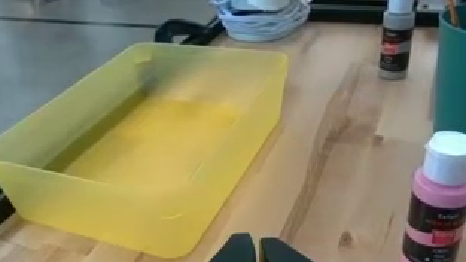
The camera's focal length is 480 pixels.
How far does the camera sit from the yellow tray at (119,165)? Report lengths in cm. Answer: 46.9 centimeters
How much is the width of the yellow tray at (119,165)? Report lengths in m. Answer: 0.261 meters
